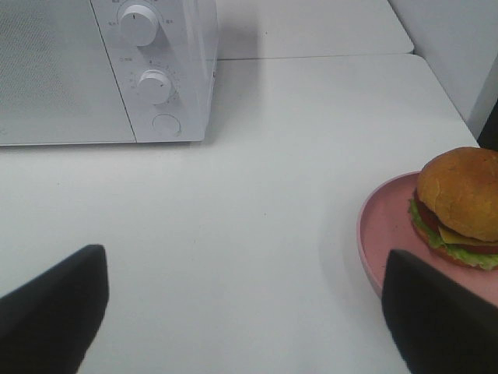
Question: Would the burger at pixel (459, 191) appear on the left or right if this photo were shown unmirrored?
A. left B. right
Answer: B

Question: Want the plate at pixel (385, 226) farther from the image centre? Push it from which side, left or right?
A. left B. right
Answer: A

